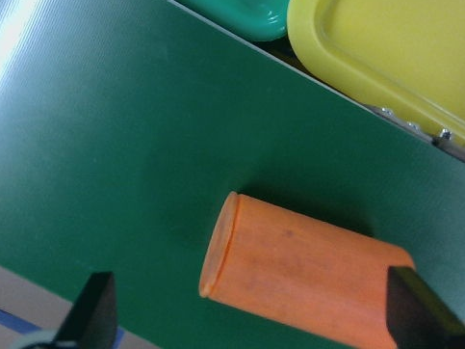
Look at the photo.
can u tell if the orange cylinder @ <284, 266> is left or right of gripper right
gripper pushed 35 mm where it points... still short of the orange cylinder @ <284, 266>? no
